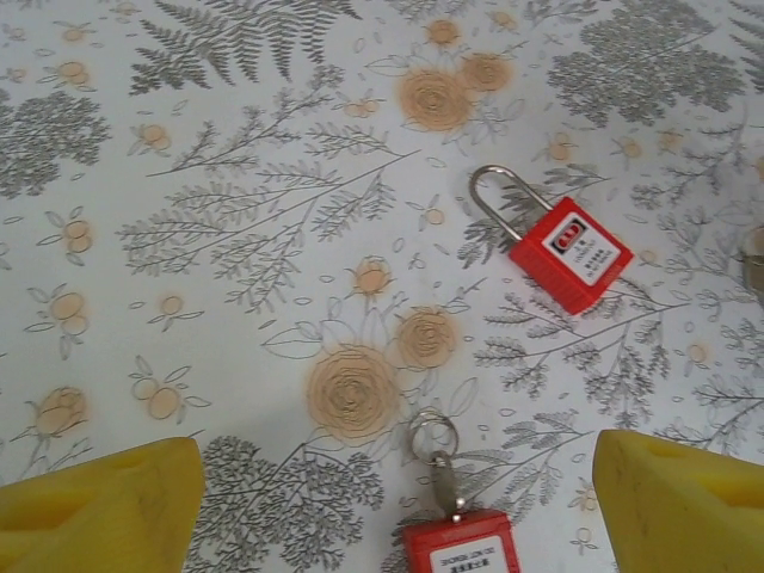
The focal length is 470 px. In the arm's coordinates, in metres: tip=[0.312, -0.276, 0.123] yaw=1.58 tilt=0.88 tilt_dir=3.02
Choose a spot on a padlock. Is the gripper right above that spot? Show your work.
Padlock: pixel (568, 253)
Going straight down, the gripper lands at: (355, 476)
Error right in the picture ≈ 0.098 m
Error up in the picture ≈ 0.095 m
Picture right, in the arm's axes = (cos(yaw), sin(yaw)) = (cos(1.58), sin(1.58)) = (-0.009, 1.000)
Picture up, in the arm's axes = (-sin(yaw), cos(yaw)) = (-1.000, -0.009)
Move = error right × picture right + error up × picture up = 0.098 × (-0.009, 1.000) + 0.095 × (-1.000, -0.009) = (-0.096, 0.097) m
New position = tip + move = (0.312, -0.276) + (-0.096, 0.097) = (0.216, -0.179) m
Length of the move = √((-0.096)² + 0.097²) = 0.136 m
Lined up (within 0.02 m)? 0.136 ≥ 0.02, so no
